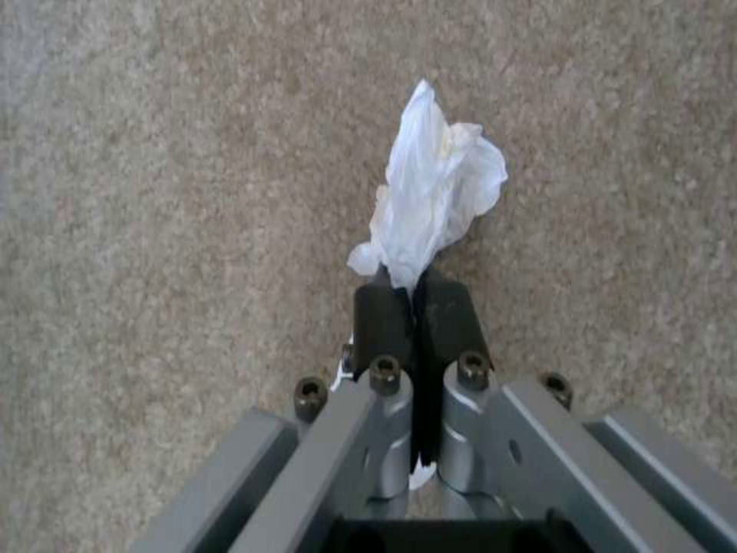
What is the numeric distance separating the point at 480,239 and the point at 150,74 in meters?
0.124

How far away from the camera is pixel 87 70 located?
0.446ft

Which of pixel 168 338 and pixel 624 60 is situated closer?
pixel 624 60

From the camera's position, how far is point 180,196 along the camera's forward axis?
0.437 feet

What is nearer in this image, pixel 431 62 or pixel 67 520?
pixel 431 62

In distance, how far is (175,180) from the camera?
13.3cm

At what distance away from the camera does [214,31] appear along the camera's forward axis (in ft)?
0.424

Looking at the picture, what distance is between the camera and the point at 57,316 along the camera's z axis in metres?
0.140

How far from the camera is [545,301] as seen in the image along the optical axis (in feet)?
0.383

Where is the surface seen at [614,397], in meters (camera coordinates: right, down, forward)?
(0.077, 0.029, 0.117)

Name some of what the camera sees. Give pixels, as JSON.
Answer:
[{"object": "tissue", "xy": [434, 200]}]

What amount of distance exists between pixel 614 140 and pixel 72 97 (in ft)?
0.613

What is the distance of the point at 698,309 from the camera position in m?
0.112

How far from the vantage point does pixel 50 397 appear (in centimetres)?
14.1

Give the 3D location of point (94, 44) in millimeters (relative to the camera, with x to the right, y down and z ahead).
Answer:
(-100, -63, 135)

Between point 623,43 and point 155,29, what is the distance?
0.155 metres

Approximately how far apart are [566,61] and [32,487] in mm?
221
